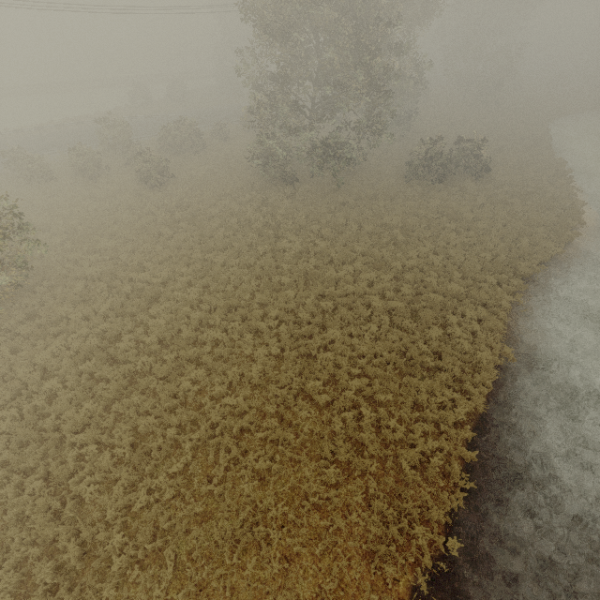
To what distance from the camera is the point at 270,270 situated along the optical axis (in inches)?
683

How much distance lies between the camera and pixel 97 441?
10617 millimetres

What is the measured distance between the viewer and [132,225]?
20547 mm

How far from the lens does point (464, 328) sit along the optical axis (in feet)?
46.4

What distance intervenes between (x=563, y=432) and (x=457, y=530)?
5.81 meters

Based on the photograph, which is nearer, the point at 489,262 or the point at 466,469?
the point at 466,469

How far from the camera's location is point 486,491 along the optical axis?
962 centimetres

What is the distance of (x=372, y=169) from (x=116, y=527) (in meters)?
29.1

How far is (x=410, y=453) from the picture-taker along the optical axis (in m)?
10.0

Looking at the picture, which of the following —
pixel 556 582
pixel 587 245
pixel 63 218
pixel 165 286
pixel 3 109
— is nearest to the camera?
pixel 556 582

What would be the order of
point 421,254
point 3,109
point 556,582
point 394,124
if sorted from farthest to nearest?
point 3,109 → point 394,124 → point 421,254 → point 556,582

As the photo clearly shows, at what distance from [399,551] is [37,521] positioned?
1029 centimetres

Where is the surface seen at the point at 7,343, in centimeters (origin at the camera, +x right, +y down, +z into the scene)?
(-1292, 192, 1323)

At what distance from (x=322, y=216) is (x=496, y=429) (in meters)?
16.0

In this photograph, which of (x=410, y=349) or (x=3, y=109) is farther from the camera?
(x=3, y=109)

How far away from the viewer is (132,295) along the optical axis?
15680mm

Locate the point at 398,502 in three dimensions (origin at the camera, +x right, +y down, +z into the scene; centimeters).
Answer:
(299, 610, 905)

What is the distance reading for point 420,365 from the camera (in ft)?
42.2

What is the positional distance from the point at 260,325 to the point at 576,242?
70.4ft

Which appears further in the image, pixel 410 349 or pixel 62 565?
pixel 410 349

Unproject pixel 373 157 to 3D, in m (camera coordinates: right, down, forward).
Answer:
(7.19, -13.88, 29.31)
